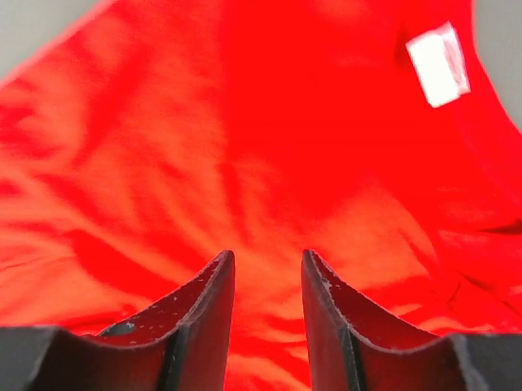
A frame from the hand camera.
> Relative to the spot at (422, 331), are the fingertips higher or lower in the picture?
higher
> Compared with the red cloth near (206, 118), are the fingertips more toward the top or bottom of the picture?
bottom
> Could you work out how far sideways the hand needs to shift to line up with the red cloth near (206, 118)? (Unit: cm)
left by 3 centimetres
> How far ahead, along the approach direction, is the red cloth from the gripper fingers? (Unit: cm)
7 centimetres
